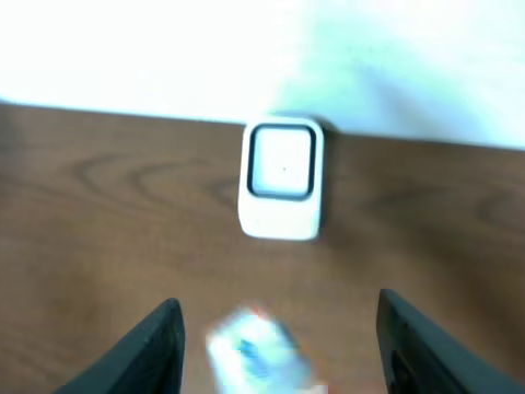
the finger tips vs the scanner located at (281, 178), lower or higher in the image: lower
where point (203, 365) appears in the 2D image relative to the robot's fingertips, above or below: below
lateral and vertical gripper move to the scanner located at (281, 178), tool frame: 1 cm right and 7 cm down
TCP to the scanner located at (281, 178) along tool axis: 28 cm
